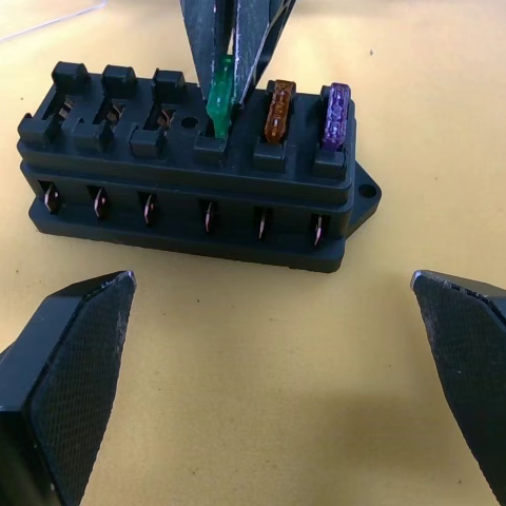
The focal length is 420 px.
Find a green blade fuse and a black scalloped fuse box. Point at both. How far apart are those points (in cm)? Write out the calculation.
Green blade fuse: at (219, 95), depth ≈ 9.8 cm
Black scalloped fuse box: at (194, 179), depth ≈ 10.6 cm
Offset across the image ≈ 2.0 cm
Depth offset = 10.6 - 9.8 = 0.8 cm
Distance = √(offset across the image² + depth offset²) = √(2.0² + 0.8²) = 2.2 cm
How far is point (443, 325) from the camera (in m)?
0.088
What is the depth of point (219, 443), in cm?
9.8
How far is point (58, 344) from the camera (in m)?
0.064
